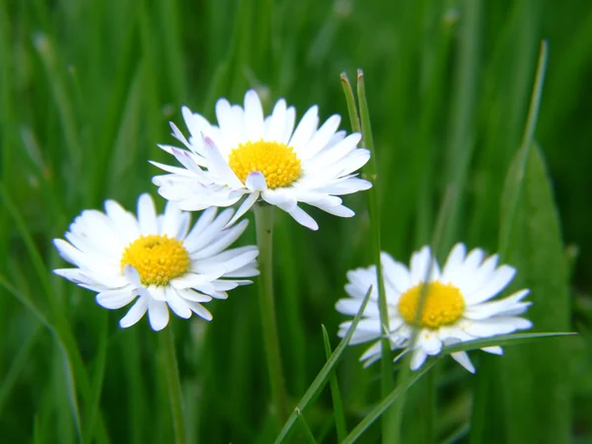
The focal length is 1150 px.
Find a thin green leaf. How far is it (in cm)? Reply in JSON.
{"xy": [521, 159], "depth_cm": 13.8}
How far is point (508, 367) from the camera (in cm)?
14.5
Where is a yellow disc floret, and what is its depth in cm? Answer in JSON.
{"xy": [265, 162], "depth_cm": 12.2}
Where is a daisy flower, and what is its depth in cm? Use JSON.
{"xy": [262, 161], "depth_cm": 12.3}
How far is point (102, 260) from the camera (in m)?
0.124
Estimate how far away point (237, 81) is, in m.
0.170
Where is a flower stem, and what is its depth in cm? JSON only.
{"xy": [270, 308], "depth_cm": 12.4}
